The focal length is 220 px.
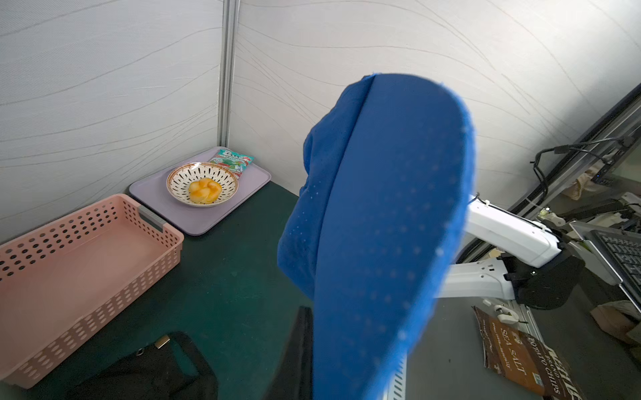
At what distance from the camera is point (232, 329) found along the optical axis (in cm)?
47.6

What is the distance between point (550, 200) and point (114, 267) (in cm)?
105.0

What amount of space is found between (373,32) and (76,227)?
0.816m

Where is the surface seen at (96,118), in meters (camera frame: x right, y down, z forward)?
(-0.491, -0.156, 0.500)

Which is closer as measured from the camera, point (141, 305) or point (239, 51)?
point (141, 305)

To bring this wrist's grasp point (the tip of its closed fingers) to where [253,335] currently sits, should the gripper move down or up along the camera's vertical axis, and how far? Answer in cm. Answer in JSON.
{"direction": "down", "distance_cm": 23.4}

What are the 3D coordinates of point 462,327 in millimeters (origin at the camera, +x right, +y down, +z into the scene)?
(426, 368, 656)

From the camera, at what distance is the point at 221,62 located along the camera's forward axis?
74.9 cm

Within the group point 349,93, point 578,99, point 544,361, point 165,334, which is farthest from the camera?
point 544,361

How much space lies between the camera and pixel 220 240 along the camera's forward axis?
0.619m

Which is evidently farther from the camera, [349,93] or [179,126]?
[179,126]

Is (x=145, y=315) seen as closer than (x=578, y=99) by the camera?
Yes

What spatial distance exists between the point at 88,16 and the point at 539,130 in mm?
1004

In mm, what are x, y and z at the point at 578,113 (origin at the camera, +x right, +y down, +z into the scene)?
(609, -174, 520)

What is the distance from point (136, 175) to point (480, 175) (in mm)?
1000

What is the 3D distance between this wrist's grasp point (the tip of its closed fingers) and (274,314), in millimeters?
488

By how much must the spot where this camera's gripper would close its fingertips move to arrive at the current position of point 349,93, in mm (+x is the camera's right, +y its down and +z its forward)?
(15, -94, 8)

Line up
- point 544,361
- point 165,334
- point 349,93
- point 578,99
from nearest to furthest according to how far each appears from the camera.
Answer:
point 349,93 → point 165,334 → point 578,99 → point 544,361

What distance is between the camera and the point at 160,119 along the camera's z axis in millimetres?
643

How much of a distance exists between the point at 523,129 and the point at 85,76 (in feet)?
3.278

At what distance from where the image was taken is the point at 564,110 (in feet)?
1.729

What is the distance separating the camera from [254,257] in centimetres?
61.2

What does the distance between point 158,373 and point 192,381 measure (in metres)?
0.056

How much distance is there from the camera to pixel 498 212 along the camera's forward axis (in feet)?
1.221

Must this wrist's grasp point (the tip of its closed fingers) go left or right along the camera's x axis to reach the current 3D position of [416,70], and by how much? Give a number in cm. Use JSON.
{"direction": "right", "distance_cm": 26.5}

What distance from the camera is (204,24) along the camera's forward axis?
0.633m

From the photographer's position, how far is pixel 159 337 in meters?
0.428
